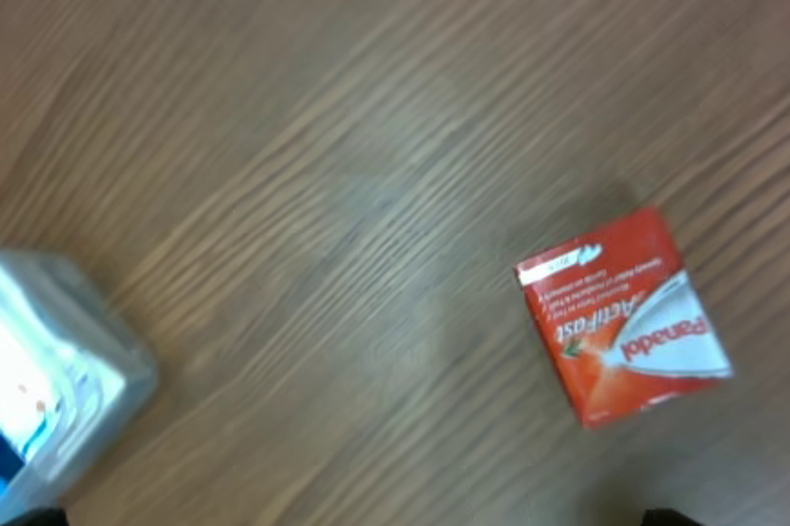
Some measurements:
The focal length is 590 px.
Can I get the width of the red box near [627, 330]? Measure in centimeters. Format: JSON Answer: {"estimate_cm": 7.0}
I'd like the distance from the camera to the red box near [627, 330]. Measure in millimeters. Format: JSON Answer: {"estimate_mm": 278}
